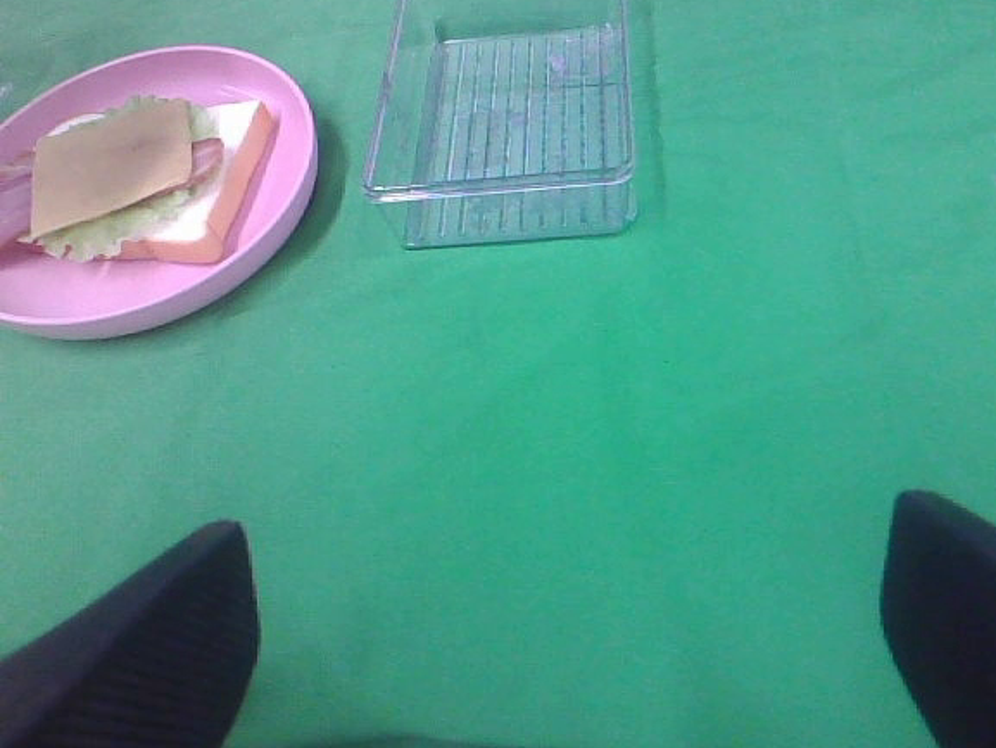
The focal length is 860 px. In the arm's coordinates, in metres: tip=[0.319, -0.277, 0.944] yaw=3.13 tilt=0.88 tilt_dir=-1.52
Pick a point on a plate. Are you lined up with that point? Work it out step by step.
Plate: at (56, 297)
Going straight down, the gripper lands at: (577, 729)
Gap right in the image ≈ -0.264 m
Gap up in the image ≈ 0.209 m
Image right, in the arm's axes = (cos(yaw), sin(yaw)) = (cos(3.13), sin(3.13)) = (-1.000, 0.012)
Image up, in the arm's axes = (-sin(yaw), cos(yaw)) = (-0.012, -1.000)
Move = gap right × image right + gap up × image up = -0.264 × (-1.000, 0.012) + 0.209 × (-0.012, -1.000) = (0.261, -0.212) m
Target = tip + move = (0.319, -0.277) + (0.261, -0.212) = (0.580, -0.489) m
Length of the move = √(0.261² + (-0.212)²) = 0.336 m
Lined up (within 0.02 m)? 0.336 ≥ 0.02, so no
